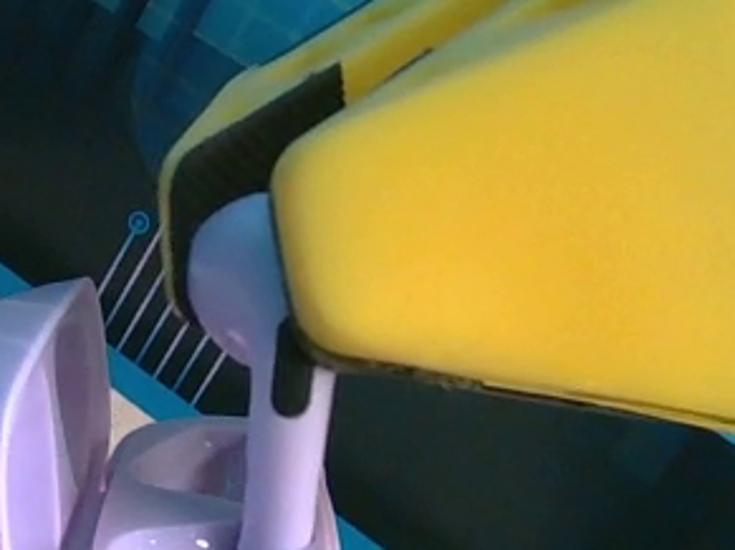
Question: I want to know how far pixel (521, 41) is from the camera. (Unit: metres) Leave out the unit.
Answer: 0.070

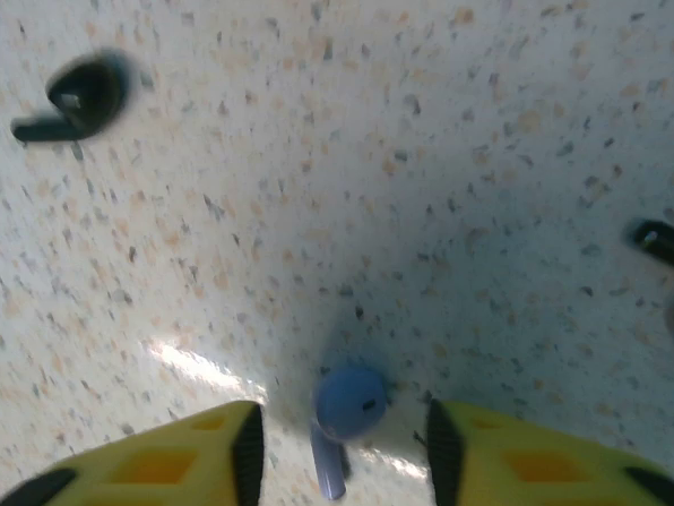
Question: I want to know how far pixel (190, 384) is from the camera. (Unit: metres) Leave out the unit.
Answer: 0.112

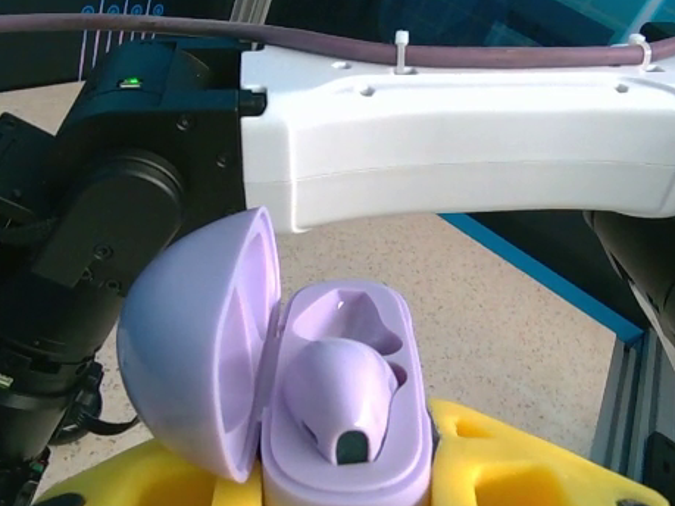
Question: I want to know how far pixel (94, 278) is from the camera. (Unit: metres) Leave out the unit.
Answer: 0.195

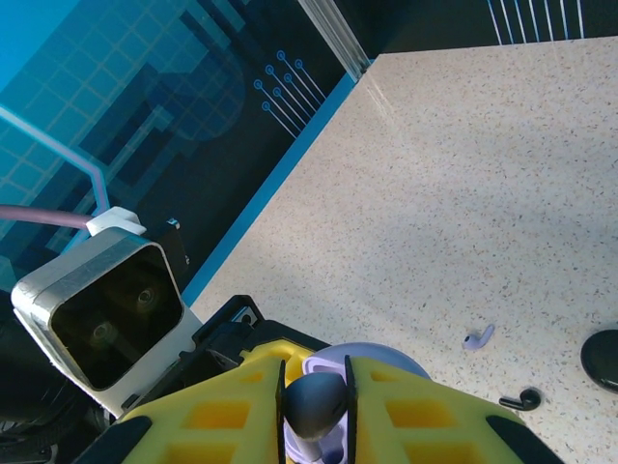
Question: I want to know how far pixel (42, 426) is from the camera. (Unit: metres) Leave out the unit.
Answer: 0.191

